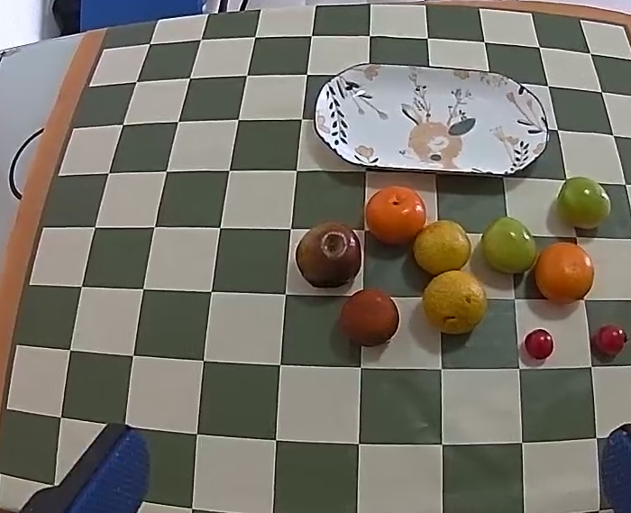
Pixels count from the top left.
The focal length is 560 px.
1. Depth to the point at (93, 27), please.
The camera is separated from the point at (93, 27) by 1.128 meters.
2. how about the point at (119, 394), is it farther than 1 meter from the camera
no
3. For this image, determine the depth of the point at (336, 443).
The point at (336, 443) appears at a camera distance of 0.506 meters.
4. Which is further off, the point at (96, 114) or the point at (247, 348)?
In this photo, of the point at (96, 114) and the point at (247, 348), the more distant one is the point at (96, 114).
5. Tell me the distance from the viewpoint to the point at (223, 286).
The point at (223, 286) has a depth from the camera of 0.582 meters.
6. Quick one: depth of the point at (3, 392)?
The point at (3, 392) is at a depth of 0.550 meters.
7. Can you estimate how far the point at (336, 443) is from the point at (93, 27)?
Going straight from the point at (93, 27) to the point at (336, 443) covers 1.081 meters.
